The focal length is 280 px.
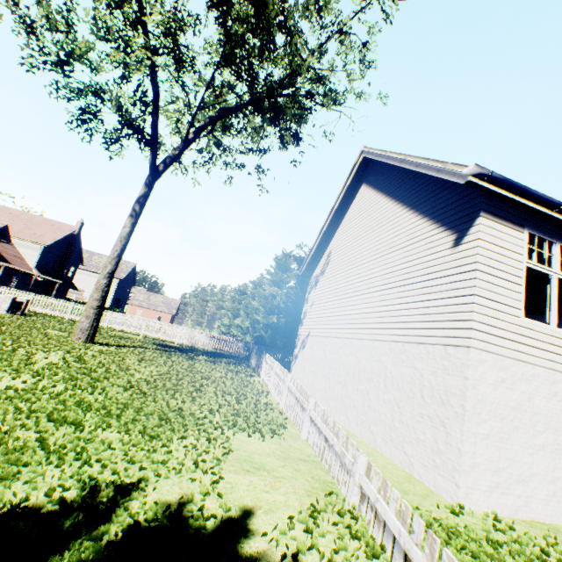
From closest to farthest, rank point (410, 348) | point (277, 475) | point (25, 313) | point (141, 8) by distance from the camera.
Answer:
1. point (277, 475)
2. point (410, 348)
3. point (141, 8)
4. point (25, 313)

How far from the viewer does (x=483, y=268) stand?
5.55 meters

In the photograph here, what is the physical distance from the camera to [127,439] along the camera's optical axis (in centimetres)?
442

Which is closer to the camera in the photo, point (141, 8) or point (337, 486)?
point (337, 486)

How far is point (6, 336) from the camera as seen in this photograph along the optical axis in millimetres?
9242

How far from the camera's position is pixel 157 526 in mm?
2875

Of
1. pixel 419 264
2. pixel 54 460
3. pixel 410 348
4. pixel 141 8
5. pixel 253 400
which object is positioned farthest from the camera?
pixel 141 8

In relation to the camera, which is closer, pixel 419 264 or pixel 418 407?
pixel 418 407

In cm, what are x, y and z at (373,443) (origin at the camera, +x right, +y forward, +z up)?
(228, 693, -400)

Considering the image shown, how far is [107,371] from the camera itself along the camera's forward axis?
7715 mm

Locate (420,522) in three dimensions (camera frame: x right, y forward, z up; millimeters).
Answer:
(1302, 2629, -2255)

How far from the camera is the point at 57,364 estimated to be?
747 centimetres

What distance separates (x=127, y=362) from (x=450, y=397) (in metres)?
9.76

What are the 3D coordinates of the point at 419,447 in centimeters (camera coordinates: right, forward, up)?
(276, 562, -333)

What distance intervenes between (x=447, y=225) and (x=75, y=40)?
16.3 m

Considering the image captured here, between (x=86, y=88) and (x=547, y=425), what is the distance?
60.3 feet

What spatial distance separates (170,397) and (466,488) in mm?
6178

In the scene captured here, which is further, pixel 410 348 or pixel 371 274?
pixel 371 274

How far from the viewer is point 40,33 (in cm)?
1141

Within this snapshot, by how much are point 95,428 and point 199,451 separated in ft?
5.50

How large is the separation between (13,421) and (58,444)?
2.73ft

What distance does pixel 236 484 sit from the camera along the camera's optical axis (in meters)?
3.93

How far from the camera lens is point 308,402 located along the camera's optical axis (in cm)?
645
